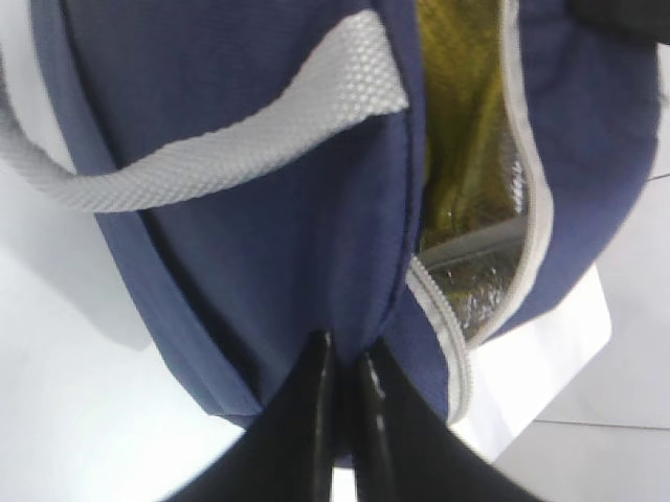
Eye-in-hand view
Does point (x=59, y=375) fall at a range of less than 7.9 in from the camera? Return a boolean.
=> False
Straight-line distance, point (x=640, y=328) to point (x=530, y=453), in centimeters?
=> Approx. 35.0 cm.
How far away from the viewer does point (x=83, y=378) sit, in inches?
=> Approx. 10.5 in.
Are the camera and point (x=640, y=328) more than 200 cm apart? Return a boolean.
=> False
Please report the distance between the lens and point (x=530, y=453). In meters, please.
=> Approx. 1.001 m.
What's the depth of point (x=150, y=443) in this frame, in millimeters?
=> Approx. 282 mm.
